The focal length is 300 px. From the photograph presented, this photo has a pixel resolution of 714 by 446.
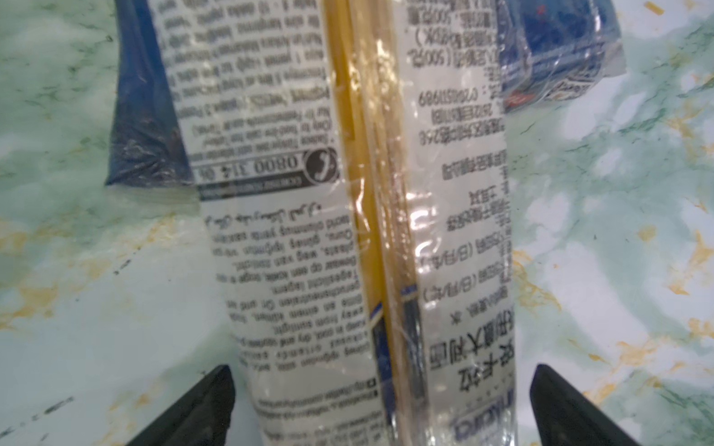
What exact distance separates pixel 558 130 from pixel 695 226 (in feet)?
0.278

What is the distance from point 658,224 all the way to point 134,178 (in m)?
0.207

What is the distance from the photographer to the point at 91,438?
112 mm

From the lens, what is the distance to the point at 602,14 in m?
0.086

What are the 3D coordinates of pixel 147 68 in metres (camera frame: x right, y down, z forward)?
(-0.054, -0.038, 0.081)

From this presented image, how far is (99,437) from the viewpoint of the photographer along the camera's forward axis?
0.112 m

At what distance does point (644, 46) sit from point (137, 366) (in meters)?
0.243

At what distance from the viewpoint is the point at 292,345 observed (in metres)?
0.072

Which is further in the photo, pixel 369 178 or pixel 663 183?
pixel 663 183

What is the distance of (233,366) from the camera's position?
0.115m

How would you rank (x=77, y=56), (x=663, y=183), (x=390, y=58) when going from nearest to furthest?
(x=390, y=58) → (x=77, y=56) → (x=663, y=183)

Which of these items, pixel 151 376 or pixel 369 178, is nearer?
pixel 369 178

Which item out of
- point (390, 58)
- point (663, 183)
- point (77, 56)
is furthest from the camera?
point (663, 183)

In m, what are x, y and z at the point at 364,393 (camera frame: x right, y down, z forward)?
(0.002, 0.039, 0.077)

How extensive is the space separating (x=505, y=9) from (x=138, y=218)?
133 mm

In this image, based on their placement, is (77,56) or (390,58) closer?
(390,58)

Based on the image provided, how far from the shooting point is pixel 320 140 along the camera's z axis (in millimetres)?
62

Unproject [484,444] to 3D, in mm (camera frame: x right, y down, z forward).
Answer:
(38, 60, 89)

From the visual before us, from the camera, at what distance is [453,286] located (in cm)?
7.5

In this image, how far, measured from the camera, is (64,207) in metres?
0.109

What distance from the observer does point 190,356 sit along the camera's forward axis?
114 millimetres

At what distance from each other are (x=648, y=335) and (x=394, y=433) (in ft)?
0.438
